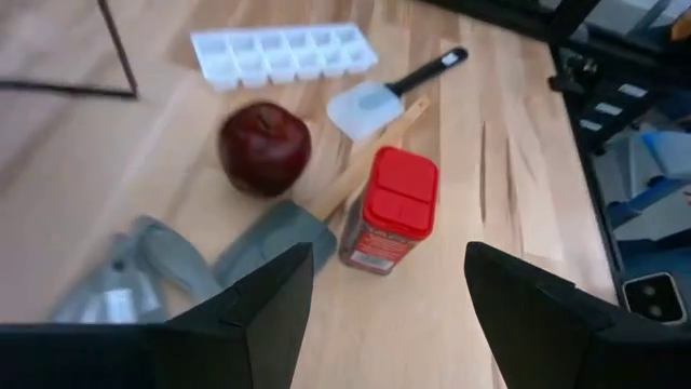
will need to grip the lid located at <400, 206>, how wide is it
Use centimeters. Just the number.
4.8
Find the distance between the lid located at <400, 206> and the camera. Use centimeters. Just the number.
23.7
